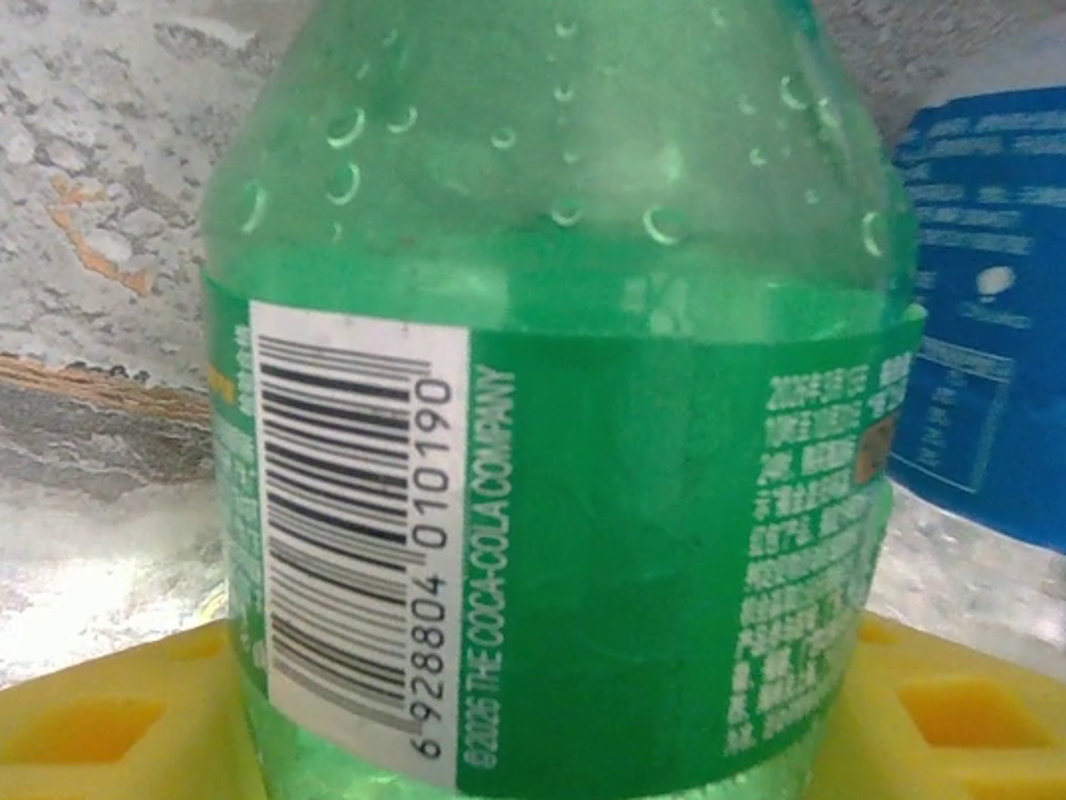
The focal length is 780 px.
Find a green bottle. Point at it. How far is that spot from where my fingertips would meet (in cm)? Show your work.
Where the fingertips would meet: pixel (515, 651), depth: about 9.3 cm
Green bottle: pixel (555, 377), depth: about 5.1 cm
Ahead = object depth - fingertip depth = 5.1 - 9.3 = -4.2 cm
Right of the fingertips: about 0.2 cm
Down from the fingertips: about -3.4 cm
Total distance = sqrt(ahead^2 + right^2 + down^2) = sqrt((-4.2)^2 + 0.2^2 + (-3.4)^2) = 5.4 cm
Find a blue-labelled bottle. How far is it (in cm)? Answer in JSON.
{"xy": [1023, 337], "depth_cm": 7.8}
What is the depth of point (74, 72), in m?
0.090
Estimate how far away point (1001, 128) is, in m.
0.083
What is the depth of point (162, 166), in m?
0.095
